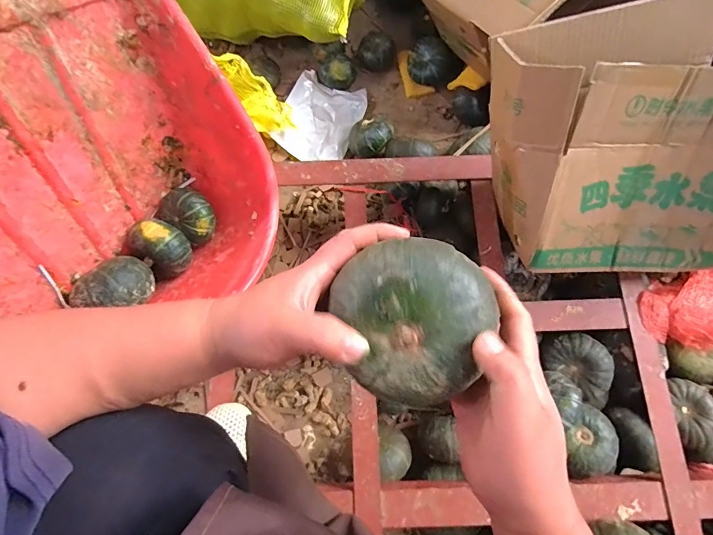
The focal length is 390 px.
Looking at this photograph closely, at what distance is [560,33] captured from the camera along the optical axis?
55.0 centimetres

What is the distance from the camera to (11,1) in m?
0.39

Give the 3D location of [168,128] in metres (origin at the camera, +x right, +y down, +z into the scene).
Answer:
(-0.301, -0.222, 0.622)

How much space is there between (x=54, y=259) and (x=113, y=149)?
0.18 meters

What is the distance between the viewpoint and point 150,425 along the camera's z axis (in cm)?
26.9

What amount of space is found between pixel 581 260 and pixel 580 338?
0.14 meters

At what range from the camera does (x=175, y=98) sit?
58.7cm

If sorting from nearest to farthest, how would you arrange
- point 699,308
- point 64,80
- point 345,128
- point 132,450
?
point 132,450 < point 64,80 < point 699,308 < point 345,128

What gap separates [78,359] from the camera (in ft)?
0.80

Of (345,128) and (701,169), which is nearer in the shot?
(701,169)

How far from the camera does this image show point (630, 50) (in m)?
0.56

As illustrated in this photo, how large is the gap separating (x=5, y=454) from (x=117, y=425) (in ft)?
0.20

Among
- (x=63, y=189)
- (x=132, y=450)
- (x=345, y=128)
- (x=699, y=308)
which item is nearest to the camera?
(x=132, y=450)

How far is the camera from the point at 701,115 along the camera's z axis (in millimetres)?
519

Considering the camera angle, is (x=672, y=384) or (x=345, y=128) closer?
(x=672, y=384)

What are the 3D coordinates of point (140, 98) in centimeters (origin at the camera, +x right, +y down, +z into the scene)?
(-31.4, -24.6, 56.6)

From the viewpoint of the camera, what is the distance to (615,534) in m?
0.52

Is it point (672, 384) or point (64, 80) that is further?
point (672, 384)

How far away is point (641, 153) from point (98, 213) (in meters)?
0.81

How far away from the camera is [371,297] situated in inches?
8.98

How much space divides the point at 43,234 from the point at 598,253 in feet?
2.71

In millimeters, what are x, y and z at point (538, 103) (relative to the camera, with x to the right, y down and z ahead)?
(231, -208, 492)

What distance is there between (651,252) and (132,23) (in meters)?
0.81
